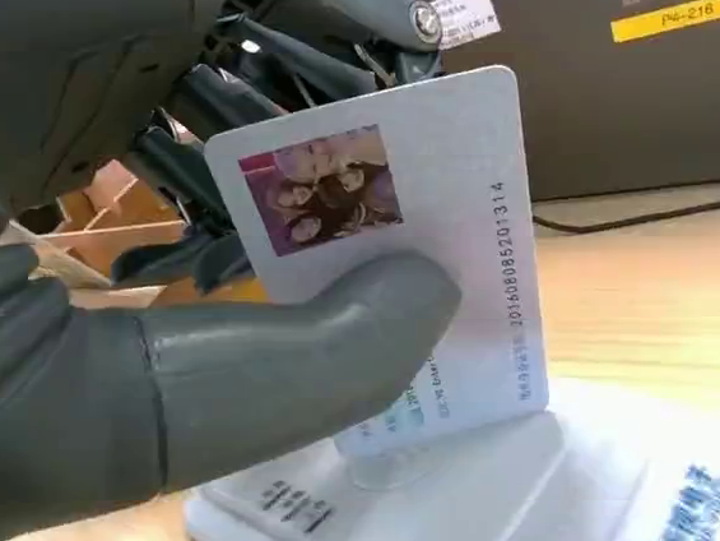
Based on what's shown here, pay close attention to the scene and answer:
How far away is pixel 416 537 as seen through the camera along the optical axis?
12.8cm

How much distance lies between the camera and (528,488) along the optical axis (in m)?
0.129

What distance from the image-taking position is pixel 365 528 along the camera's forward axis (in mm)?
135

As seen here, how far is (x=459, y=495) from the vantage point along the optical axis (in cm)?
13.5

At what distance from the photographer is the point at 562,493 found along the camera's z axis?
12.5cm

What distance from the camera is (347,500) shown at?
14.6 centimetres
